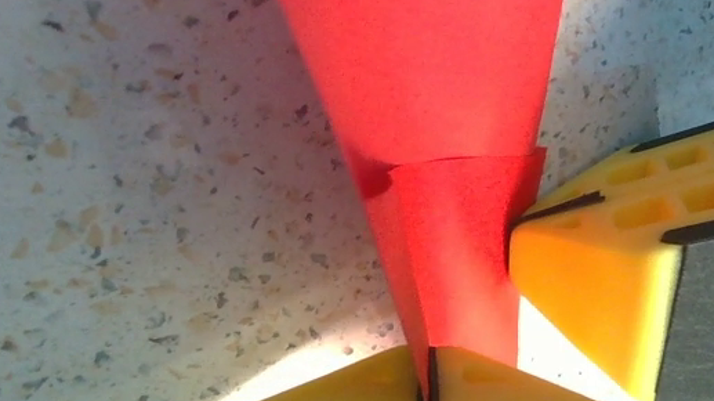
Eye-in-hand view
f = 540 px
The forward distance from the fingertips along the gripper's pointing direction to the red paper plane near (408, 24) is 3.5 centimeters.
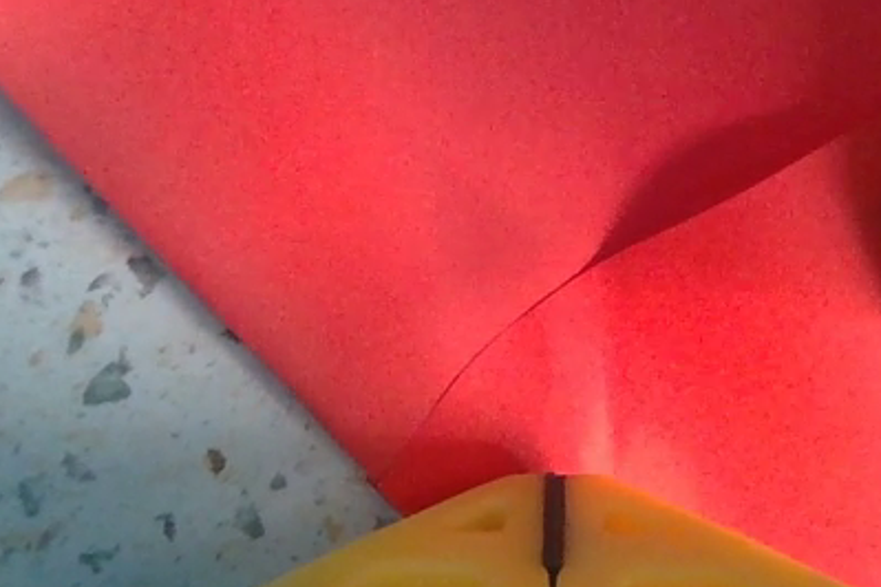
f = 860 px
The forward distance from the fingertips along the gripper's pointing direction to the paper near (500, 12) is 1.4 centimeters.
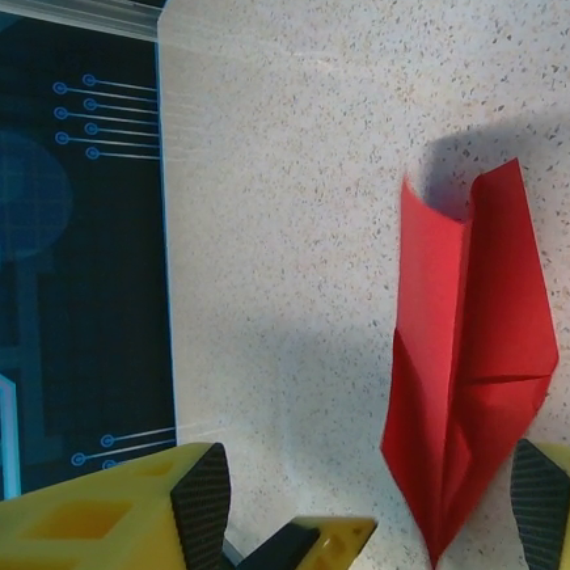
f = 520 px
The forward distance from the fingertips along the gripper's pointing direction to the paper plane near (473, 350) is 13.7 centimeters.
